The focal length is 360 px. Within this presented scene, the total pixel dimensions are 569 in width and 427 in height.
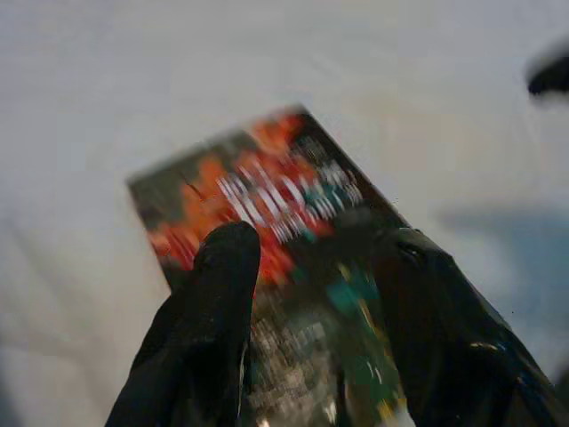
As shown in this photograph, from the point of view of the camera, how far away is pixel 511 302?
232mm

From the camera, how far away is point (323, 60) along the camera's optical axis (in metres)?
0.379

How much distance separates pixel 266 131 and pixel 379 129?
10.1 cm

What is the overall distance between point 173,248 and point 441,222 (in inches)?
7.18

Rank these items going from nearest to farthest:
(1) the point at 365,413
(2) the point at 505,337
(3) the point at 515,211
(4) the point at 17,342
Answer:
1. (2) the point at 505,337
2. (1) the point at 365,413
3. (4) the point at 17,342
4. (3) the point at 515,211

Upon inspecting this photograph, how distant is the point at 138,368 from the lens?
61mm

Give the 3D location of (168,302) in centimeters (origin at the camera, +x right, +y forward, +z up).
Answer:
(-2.3, 7.1, -1.6)

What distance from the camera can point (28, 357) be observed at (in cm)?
21.1

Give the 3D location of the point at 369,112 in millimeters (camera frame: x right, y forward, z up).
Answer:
(73, 328, 95)

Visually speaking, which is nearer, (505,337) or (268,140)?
(505,337)

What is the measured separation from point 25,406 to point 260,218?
0.538 feet

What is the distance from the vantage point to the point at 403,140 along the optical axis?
0.306 meters

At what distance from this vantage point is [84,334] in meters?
0.216

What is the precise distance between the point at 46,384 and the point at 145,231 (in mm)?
100

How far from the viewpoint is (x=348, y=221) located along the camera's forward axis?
0.240 metres

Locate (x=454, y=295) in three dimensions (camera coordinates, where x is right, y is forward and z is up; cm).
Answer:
(3.1, 6.8, -1.4)

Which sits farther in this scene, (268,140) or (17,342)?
(268,140)

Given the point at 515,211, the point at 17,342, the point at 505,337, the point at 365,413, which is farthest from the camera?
the point at 515,211

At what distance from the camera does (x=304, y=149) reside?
27.1 cm

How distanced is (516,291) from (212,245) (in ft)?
0.743

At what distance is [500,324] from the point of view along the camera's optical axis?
2.56 inches

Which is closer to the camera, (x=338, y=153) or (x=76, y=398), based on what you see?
(x=76, y=398)

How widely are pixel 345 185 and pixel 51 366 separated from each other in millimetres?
209
